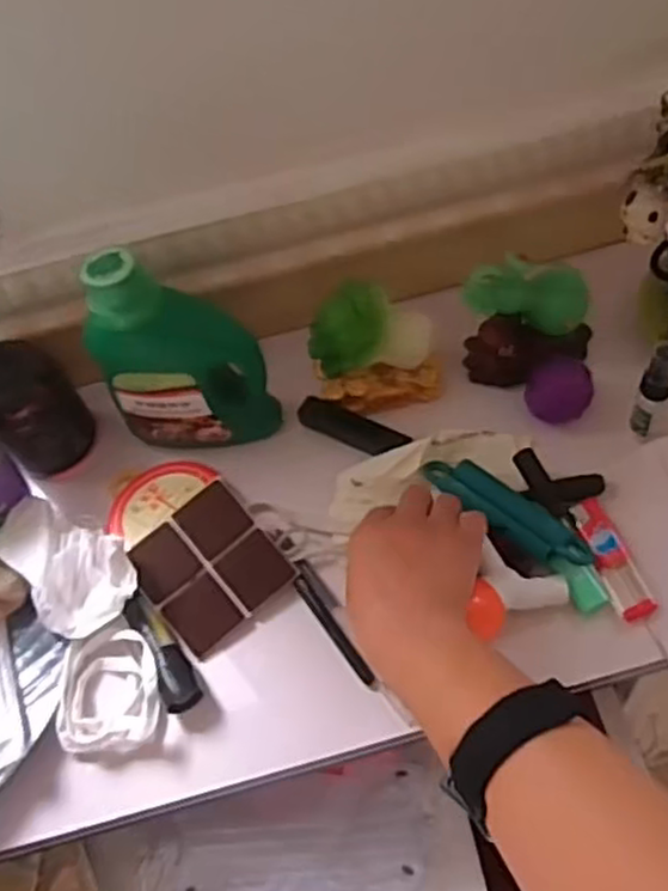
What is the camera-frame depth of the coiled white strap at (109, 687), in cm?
52.5
